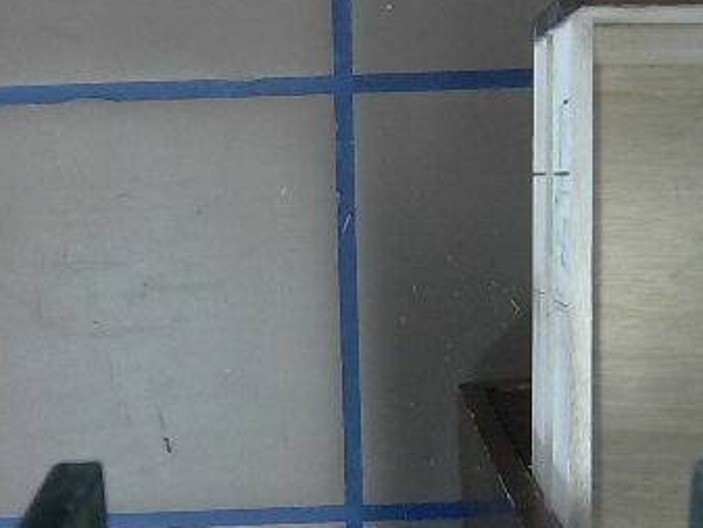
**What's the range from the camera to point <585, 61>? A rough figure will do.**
Estimated at 35 cm.

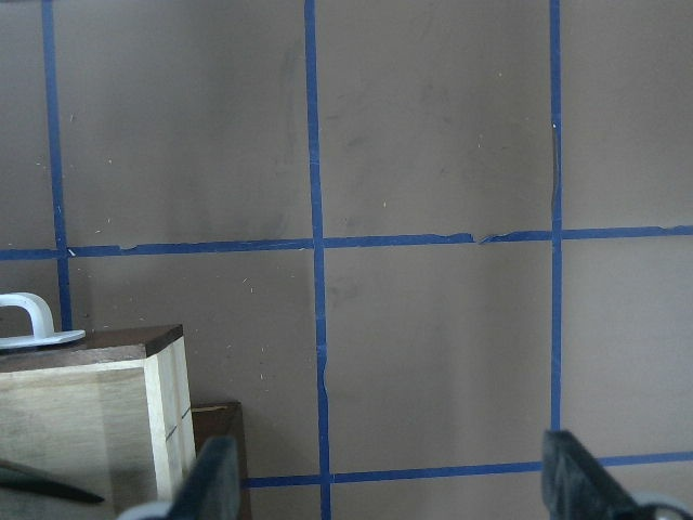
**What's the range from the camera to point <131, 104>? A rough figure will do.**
Estimated at 47 cm.

